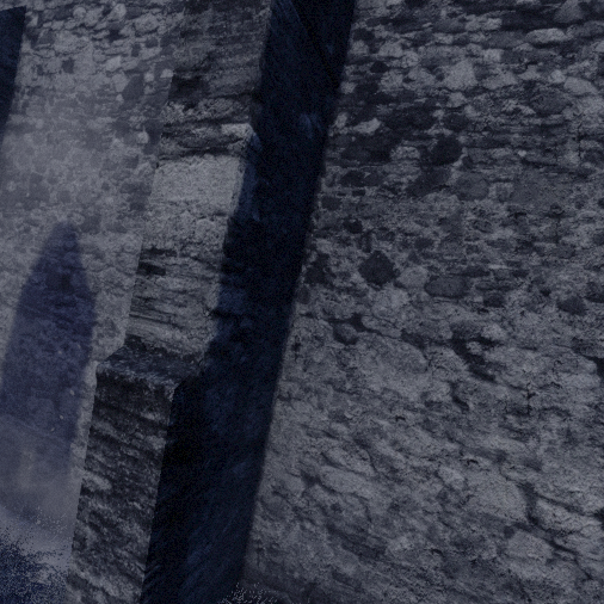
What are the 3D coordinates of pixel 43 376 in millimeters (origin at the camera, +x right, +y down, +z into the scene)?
(-2886, 858, 4415)

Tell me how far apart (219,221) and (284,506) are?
2357mm

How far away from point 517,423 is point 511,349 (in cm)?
51

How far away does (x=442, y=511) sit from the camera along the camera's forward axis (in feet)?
8.62

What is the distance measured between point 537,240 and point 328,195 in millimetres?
1627

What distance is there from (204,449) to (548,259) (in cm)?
265

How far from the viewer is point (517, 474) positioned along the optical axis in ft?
8.10

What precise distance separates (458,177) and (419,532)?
2.67 m

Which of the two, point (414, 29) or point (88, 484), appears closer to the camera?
point (88, 484)

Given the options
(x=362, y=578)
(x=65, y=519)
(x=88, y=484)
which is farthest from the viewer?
(x=65, y=519)

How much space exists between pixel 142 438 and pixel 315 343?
1483 millimetres

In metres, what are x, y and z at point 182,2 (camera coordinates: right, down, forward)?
(-1.19, -2.98, 4.15)

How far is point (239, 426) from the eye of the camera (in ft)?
9.28

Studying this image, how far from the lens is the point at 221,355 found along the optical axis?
2.49 metres

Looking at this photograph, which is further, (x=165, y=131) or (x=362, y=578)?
(x=362, y=578)

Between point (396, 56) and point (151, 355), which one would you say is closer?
point (151, 355)

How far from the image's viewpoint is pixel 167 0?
423 cm

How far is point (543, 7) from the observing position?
9.10ft

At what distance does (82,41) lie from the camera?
469 cm

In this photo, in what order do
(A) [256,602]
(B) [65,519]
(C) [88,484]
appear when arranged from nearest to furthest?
(C) [88,484], (A) [256,602], (B) [65,519]

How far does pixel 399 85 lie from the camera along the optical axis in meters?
3.14

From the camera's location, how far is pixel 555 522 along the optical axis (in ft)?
7.70

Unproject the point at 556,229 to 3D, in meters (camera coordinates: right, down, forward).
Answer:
(1.75, -0.49, 2.56)
